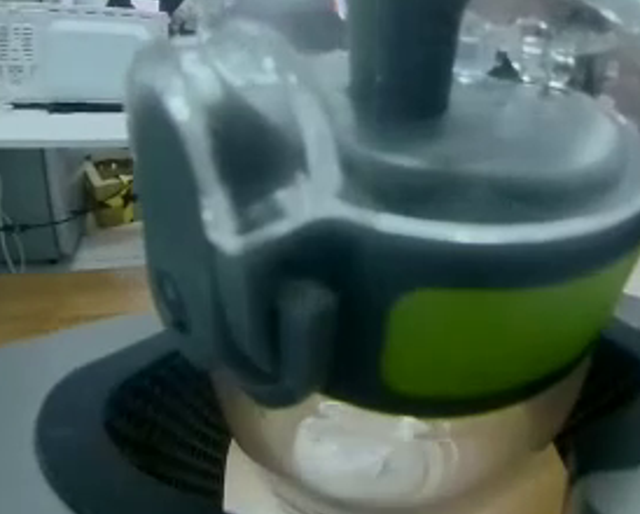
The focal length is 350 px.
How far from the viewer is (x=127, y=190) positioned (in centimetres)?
164.4

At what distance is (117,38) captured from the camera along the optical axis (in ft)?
2.252

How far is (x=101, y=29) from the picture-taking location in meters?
0.661

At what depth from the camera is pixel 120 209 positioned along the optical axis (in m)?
1.654

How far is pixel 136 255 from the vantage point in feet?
5.029

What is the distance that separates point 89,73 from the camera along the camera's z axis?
0.707m

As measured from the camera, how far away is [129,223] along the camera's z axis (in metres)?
1.727

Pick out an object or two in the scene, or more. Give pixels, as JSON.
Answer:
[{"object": "bottle", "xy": [412, 225]}]
